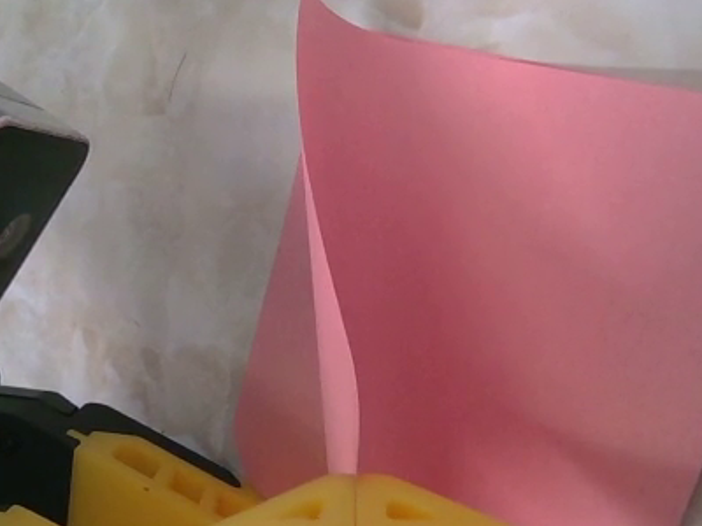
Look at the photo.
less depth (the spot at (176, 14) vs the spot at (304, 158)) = The spot at (304, 158)
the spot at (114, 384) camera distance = 20.0 centimetres
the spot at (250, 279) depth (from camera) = 15.8 centimetres
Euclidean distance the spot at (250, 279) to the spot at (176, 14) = 7.5 centimetres
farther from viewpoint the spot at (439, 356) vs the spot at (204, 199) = The spot at (204, 199)
